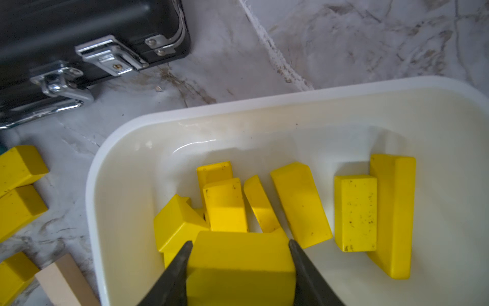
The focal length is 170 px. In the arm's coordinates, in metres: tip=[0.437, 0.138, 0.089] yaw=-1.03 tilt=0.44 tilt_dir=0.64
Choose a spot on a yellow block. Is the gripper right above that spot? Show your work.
Yellow block: at (393, 169)
Where the gripper would land: (241, 250)
Offset right in the image ~ 0.114 m
Offset up in the image ~ 0.038 m
Image right, in the arm's axes = (cos(yaw), sin(yaw)) = (cos(-1.03), sin(-1.03)) = (0.515, -0.857)
Image up, in the arm's axes = (-sin(yaw), cos(yaw)) = (0.857, 0.515)
Move = offset right * image right + offset up * image up = 0.114 * (0.515, -0.857) + 0.038 * (0.857, 0.515) = (0.091, -0.078) m
Goal = tip + move = (0.437, 0.138) + (0.091, -0.078) = (0.528, 0.060) m
Distance to move = sqrt(0.091**2 + (-0.078)**2) = 0.120 m
Lined up (within 0.02 m)? 0.120 >= 0.02, so no
